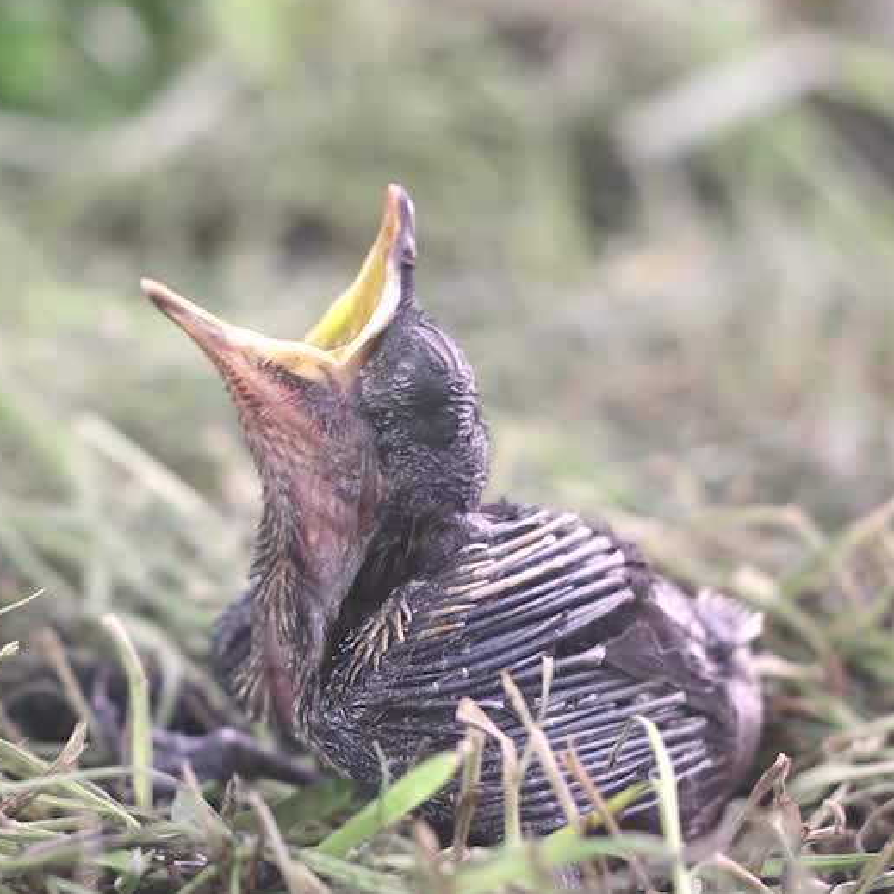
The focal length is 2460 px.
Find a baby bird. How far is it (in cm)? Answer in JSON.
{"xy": [452, 581], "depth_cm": 25.8}
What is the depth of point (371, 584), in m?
0.263
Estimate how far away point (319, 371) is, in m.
0.248
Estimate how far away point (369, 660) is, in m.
0.258
